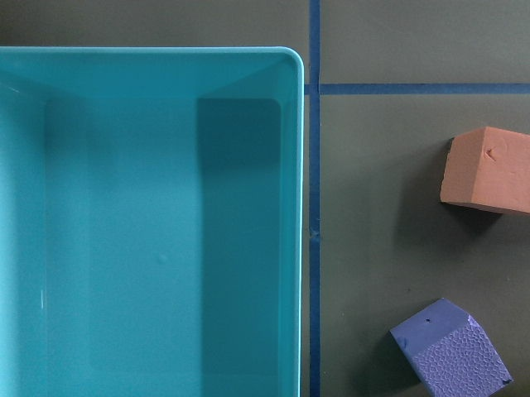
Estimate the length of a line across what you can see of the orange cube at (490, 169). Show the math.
Real size ≈ 6.3 cm
Opposite edges: (483, 209), (499, 129)
Size in the image = √((499 - 483)² + (209 - 129)²) = 82 px
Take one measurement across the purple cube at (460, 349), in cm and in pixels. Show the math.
Real size ≈ 6.3 cm
Opposite edges: (418, 376), (485, 334)
Size in the image = √((485 - 418)² + (376 - 334)²) = 79 px
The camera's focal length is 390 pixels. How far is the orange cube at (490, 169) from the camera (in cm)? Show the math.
Distance = focal length · real size / size in the image = 390 · 6.3 / 82 = 30.0 cm
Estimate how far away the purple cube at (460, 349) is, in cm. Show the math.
Distance = focal length · real size / size in the image = 390 · 6.3 / 79 = 31.1 cm
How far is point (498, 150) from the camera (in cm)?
30.0
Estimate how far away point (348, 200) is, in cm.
35.9
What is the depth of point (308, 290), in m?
0.362
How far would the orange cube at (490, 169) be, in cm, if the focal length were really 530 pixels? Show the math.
Distance = focal length · real size / size in the image = 530 · 6.3 / 82 = 40.7 cm
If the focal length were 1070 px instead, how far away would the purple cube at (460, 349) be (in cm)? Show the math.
Distance = focal length · real size / size in the image = 1070 · 6.3 / 79 = 85.3 cm
